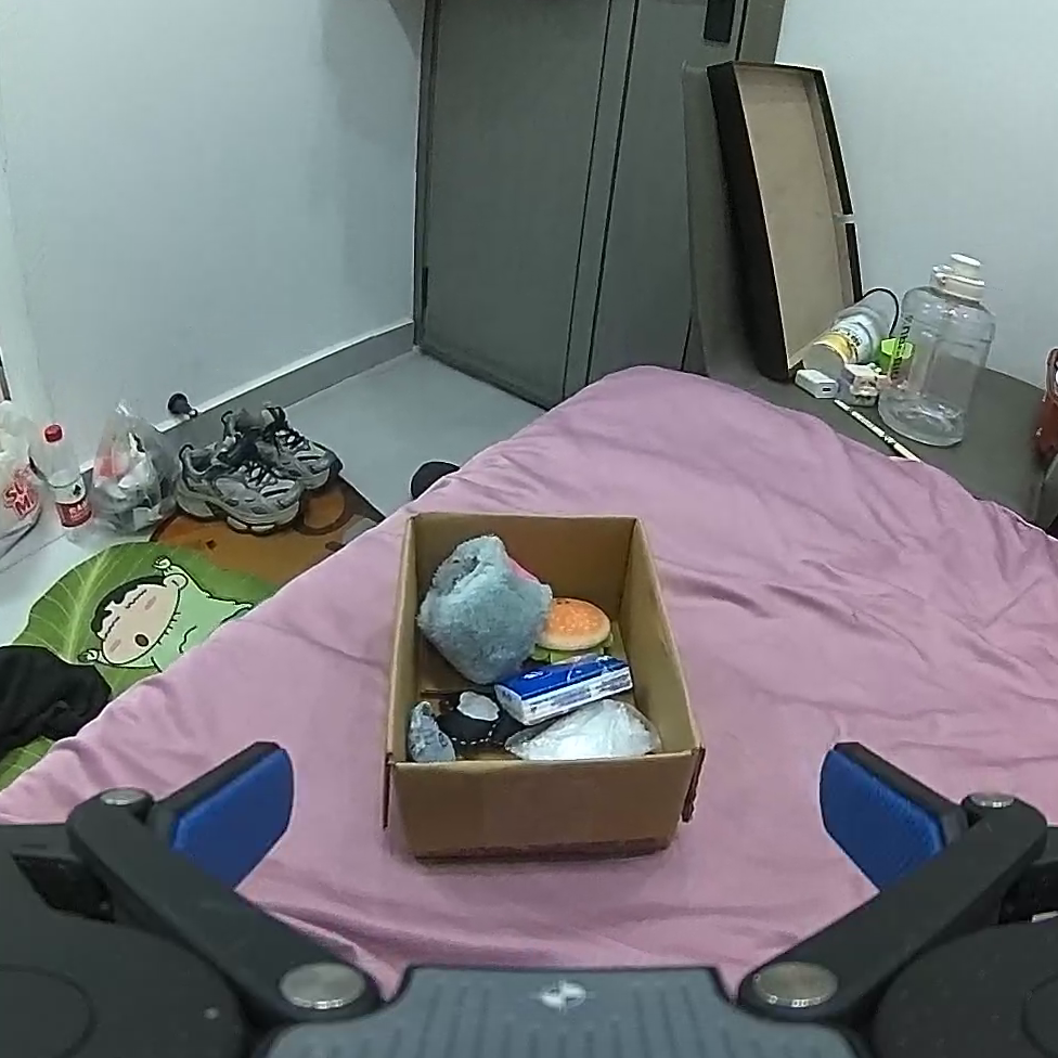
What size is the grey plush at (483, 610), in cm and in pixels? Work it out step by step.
Real size ≈ 7.0 cm
Edges: (441, 656), (523, 569)
Size in the image = √((523 − 441)² + (656 − 569)²) = 120 px
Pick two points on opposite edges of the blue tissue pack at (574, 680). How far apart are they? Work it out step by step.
Real size ≈ 7.8 cm
Edges: (501, 707), (627, 662)
Size in the image = √((627 − 501)² + (707 − 662)²) = 134 px
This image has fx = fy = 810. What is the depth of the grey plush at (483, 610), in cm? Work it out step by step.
Distance = focal length × real size ÷ size in the image = 810 × 7.0 ÷ 120 = 47.2 cm
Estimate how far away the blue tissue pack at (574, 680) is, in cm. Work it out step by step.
Distance = focal length × real size ÷ size in the image = 810 × 7.8 ÷ 134 = 47.1 cm
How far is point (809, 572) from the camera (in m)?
0.627
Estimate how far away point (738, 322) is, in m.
0.958
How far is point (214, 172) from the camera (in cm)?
123.1
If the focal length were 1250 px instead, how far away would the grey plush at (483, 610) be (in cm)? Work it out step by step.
Distance = focal length × real size ÷ size in the image = 1250 × 7.0 ÷ 120 = 72.9 cm
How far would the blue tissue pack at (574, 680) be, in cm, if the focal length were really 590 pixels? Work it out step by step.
Distance = focal length × real size ÷ size in the image = 590 × 7.8 ÷ 134 = 34.3 cm
